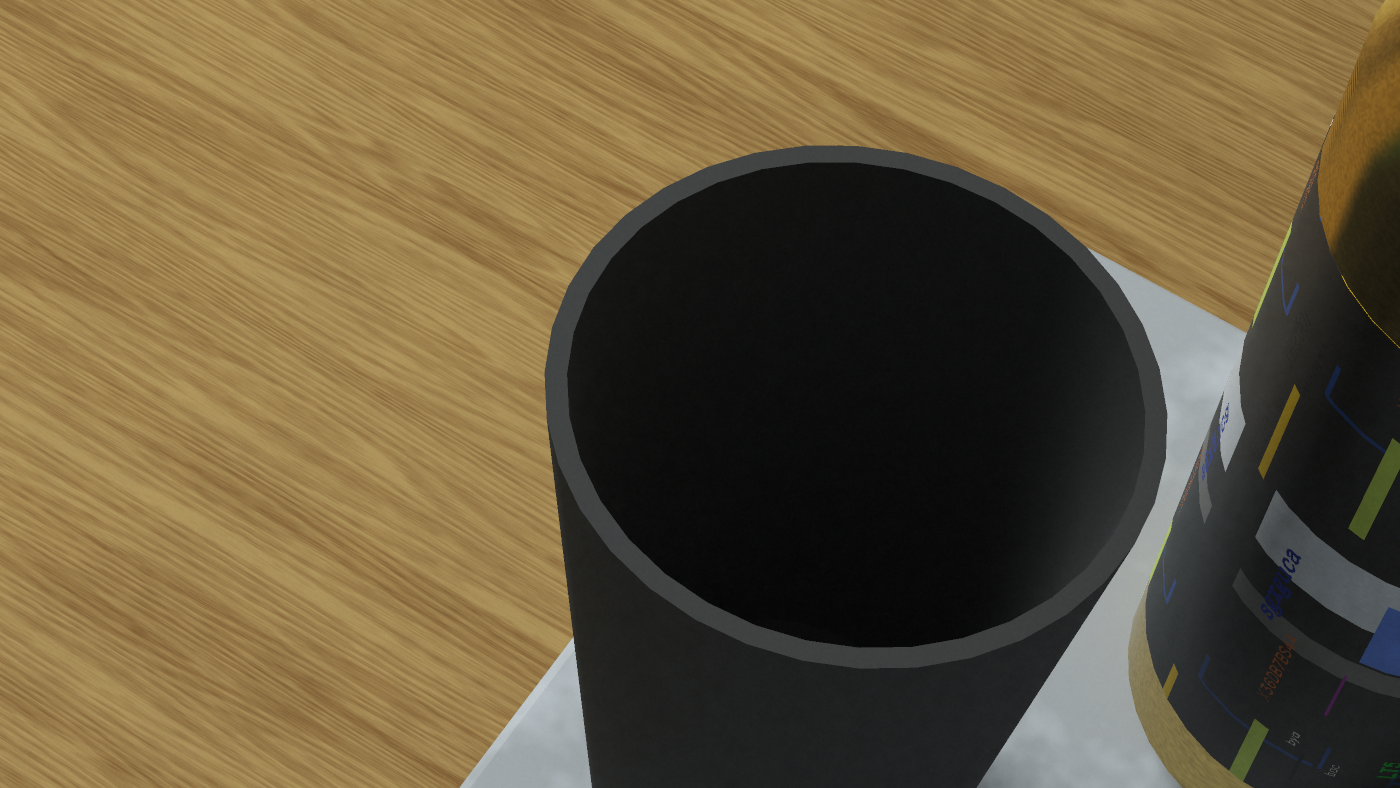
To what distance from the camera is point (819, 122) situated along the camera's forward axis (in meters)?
1.559

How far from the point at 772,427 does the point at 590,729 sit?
0.054m

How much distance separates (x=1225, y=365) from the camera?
572 millimetres

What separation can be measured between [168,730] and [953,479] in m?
0.908

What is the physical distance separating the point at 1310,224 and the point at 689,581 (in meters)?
0.130

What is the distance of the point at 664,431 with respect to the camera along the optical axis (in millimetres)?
479

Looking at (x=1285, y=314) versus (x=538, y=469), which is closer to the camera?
(x=1285, y=314)

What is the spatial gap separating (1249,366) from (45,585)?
99.1 cm

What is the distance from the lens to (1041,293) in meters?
0.451

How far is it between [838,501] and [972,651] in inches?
3.98

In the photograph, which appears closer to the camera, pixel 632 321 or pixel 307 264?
pixel 632 321

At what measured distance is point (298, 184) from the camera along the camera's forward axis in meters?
1.511

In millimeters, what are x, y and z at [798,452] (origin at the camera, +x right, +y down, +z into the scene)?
(15, 9, 497)

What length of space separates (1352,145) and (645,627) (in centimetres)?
11.1

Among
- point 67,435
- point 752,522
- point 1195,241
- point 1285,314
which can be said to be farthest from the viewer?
point 1195,241

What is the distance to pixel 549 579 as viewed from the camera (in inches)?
55.26

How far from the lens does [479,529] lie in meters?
1.415

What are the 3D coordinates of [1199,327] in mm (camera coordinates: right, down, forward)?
(90, -12, 576)

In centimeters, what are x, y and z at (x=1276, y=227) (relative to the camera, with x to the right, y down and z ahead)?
(27.9, -8.1, 154.7)

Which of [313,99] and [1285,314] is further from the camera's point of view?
[313,99]

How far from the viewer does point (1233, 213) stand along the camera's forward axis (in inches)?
61.02

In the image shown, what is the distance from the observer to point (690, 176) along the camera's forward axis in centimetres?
44.4

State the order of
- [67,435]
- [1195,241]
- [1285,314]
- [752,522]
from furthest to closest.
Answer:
[1195,241] → [67,435] → [752,522] → [1285,314]
